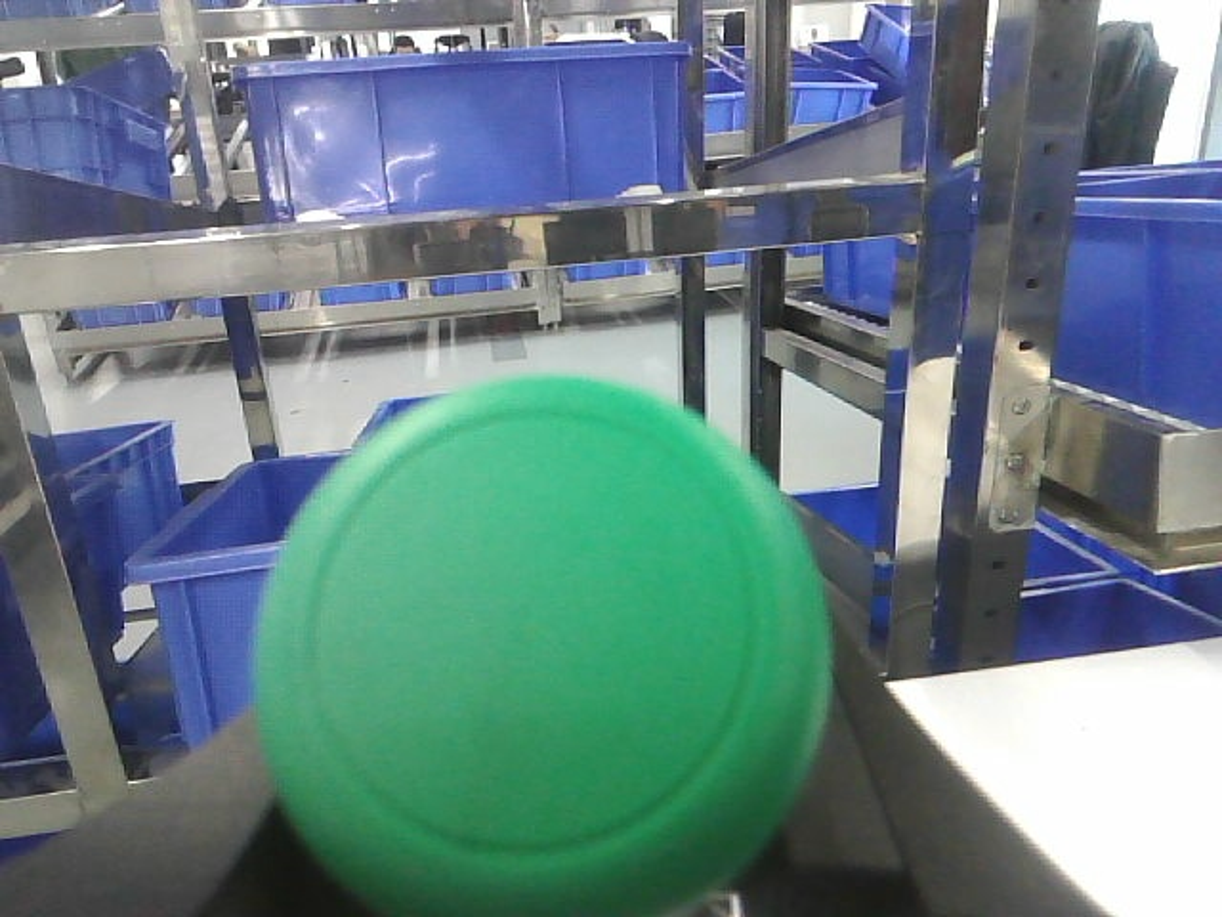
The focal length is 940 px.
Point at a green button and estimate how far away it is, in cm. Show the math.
Location: (545, 650)
Edges: (256, 645), (829, 645)
Apparent size = 829 - 256 = 573 px
Actual size ≈ 4.4 cm
Distance from the camera = focal length × actual size / apparent size = 940 × 4.4 / 573 = 7.2 cm
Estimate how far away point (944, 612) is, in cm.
83.6
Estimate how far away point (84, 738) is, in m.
0.706
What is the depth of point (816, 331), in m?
1.277
